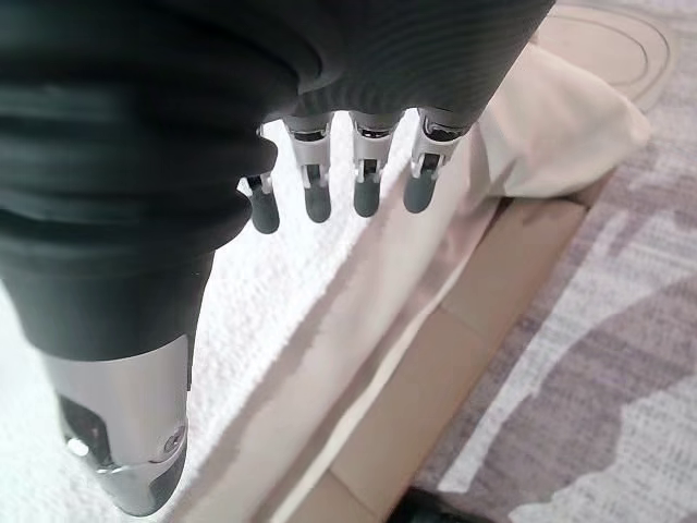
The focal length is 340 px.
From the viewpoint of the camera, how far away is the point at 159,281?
0.185 feet

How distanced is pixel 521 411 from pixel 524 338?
0.100 meters

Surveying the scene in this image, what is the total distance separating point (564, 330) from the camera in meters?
0.476

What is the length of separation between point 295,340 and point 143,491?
0.591 feet

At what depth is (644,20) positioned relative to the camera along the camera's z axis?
0.521 meters

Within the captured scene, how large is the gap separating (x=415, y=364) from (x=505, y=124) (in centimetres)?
23.3

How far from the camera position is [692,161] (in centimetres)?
46.3

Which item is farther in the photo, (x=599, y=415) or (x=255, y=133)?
(x=599, y=415)

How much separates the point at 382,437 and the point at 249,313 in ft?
0.597

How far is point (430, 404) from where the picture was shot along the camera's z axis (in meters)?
0.327

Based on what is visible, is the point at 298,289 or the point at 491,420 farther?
the point at 491,420

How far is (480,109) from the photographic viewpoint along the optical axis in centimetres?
10.6

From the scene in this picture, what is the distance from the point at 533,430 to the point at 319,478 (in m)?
0.299

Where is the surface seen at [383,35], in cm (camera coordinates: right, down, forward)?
(1.0, -4.7, 6.6)

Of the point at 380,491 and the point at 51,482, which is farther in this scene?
the point at 380,491

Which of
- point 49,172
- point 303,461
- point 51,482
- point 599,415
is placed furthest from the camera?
point 599,415

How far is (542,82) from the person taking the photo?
12.57 inches

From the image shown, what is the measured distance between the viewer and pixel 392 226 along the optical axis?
27.5 cm

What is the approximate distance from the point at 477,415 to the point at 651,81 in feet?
1.804

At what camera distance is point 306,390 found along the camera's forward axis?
0.906 feet

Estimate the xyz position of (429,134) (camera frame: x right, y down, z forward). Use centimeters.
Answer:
(3.4, -5.0, 12.1)

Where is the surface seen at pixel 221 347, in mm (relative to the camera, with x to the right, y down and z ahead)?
(-77, 48, 242)

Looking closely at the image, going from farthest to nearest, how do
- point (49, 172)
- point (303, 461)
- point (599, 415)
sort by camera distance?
1. point (599, 415)
2. point (303, 461)
3. point (49, 172)
